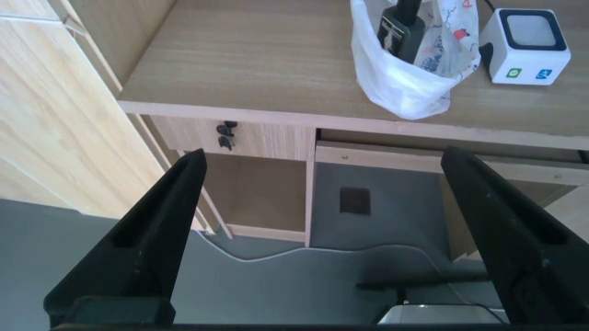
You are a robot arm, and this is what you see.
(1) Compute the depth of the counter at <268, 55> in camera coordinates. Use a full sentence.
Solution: The distance from the camera to the counter at <268, 55> is 54.4 centimetres.
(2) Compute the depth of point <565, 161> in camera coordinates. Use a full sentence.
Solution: The distance from the camera to point <565, 161> is 54.0 centimetres.
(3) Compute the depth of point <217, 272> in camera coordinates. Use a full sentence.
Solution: The distance from the camera to point <217, 272> is 104.8 centimetres.
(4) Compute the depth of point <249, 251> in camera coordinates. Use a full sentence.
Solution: The distance from the camera to point <249, 251> is 108.5 centimetres.
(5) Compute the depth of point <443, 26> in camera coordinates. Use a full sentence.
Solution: The distance from the camera to point <443, 26> is 51.9 centimetres.
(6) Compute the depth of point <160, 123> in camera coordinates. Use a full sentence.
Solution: The distance from the camera to point <160, 123> is 54.6 centimetres.
